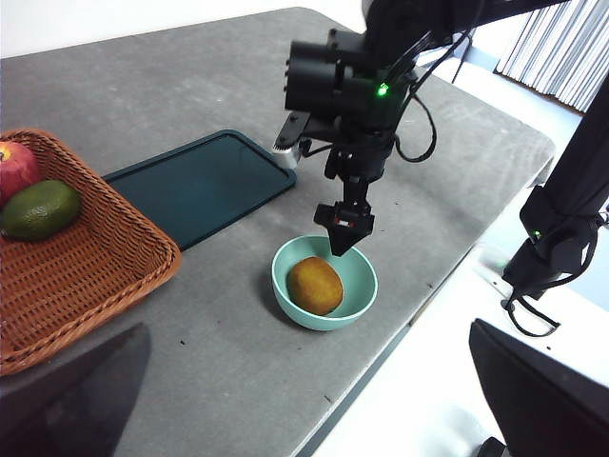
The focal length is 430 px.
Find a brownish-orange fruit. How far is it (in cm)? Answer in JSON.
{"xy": [316, 286], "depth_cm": 47.9}
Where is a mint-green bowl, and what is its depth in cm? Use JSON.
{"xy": [358, 286], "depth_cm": 50.6}
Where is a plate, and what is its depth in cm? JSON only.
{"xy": [200, 187], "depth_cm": 61.0}
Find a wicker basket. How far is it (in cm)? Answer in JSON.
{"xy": [86, 275], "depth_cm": 46.5}
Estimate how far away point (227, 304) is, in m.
0.49
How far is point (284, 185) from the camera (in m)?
0.65
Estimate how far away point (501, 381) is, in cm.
10.4
